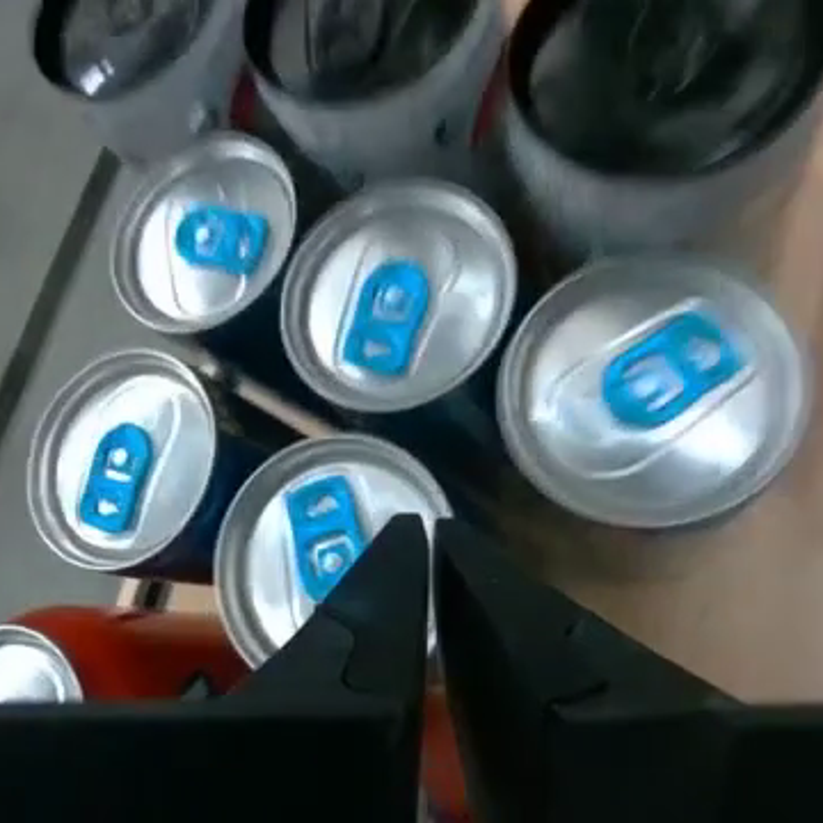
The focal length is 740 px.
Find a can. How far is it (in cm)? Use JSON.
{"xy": [657, 369], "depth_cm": 13.2}
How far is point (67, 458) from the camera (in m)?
0.173
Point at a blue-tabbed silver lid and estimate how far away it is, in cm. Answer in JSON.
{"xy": [209, 220], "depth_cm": 17.6}
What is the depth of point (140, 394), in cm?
17.1
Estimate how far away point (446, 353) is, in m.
0.148
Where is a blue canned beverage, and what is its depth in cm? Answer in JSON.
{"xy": [403, 270], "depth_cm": 15.5}
